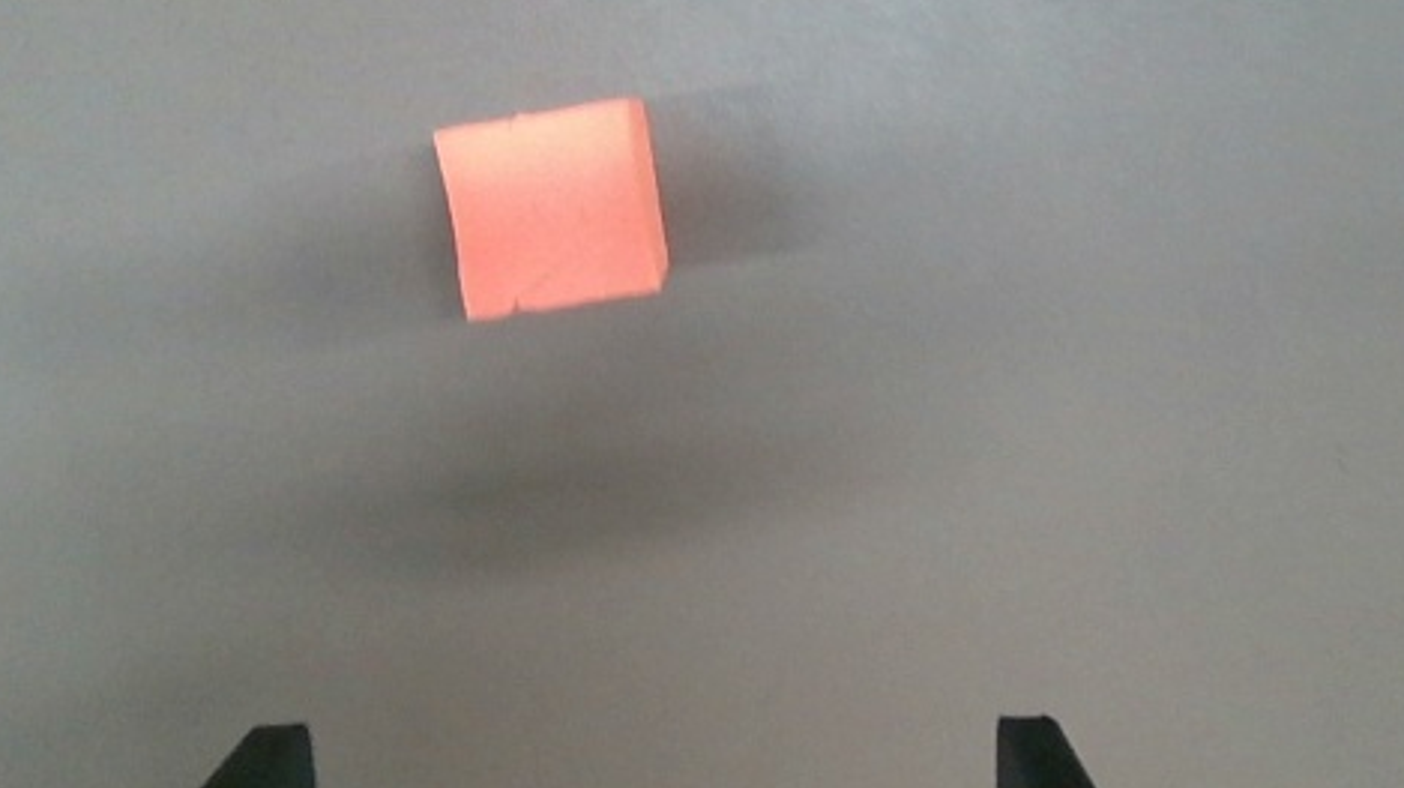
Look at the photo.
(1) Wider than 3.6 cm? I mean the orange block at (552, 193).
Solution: yes
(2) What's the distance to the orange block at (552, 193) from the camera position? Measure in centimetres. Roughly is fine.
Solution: 37 cm
